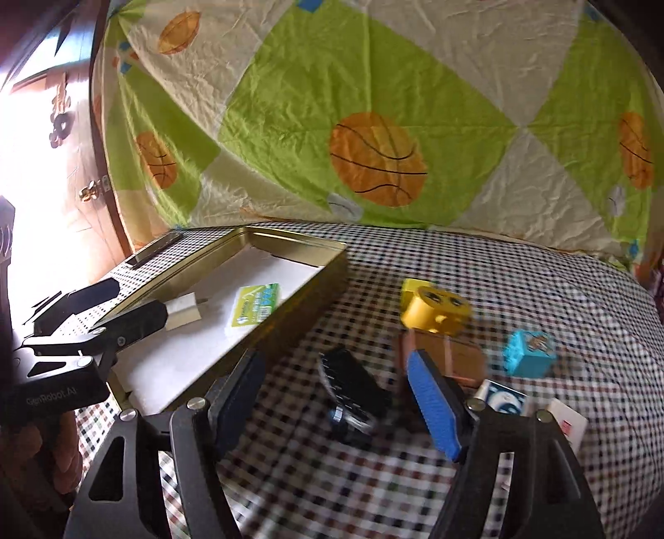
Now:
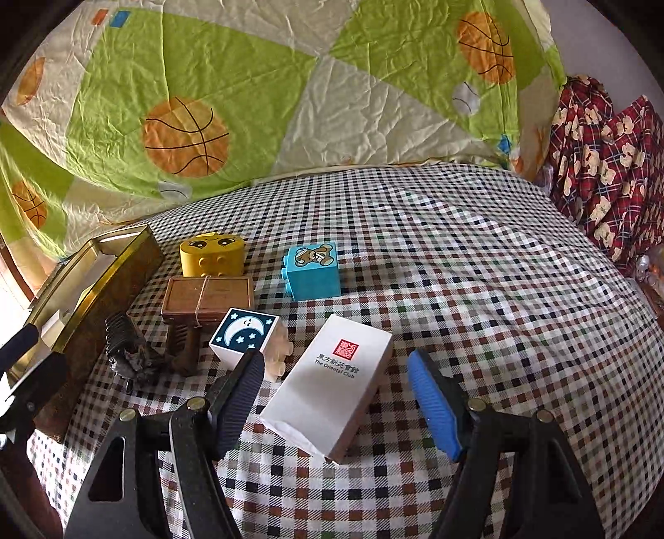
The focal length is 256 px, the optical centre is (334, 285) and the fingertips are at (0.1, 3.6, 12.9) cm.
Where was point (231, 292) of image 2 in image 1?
[470, 359]
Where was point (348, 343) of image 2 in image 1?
[566, 423]
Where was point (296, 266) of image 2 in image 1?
[529, 350]
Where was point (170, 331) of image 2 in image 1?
[401, 381]
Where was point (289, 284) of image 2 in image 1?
[517, 363]
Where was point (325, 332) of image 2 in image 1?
[553, 412]
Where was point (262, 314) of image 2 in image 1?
[512, 390]
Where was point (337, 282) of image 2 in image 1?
[545, 369]
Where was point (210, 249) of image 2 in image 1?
[446, 307]
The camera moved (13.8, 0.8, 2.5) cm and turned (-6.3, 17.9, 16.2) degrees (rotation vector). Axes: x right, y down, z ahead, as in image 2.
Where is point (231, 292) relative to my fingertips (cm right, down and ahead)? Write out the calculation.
Same point in image 1: (470, 359)
Lens distortion: too large to triangulate
Depth: about 18.5 cm
Right of the camera: about -7.9 cm
Down from the camera: about 0.6 cm
Offset = (right, down, depth) - fingertips = (-7.9, 0.6, 18.5) - (0.1, 3.6, 12.9) = (-8.0, -3.0, 5.6) cm
If I closed now, would that point be between the fingertips? no
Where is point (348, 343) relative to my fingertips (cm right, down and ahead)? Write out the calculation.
Same point in image 1: (566, 423)
Lens distortion: too large to triangulate
Depth: about 13.7 cm
Right of the camera = (x - centre x) * depth / focal length = (348 - 334) * 13.7 / 256 = 0.7 cm
Down from the camera = (y - centre y) * depth / focal length = (343 - 285) * 13.7 / 256 = 3.1 cm
Offset = (right, down, depth) - fingertips = (0.7, 3.1, 13.7) - (0.1, 3.6, 12.9) = (0.6, -0.5, 0.8) cm
If I closed now, would that point be between the fingertips? maybe
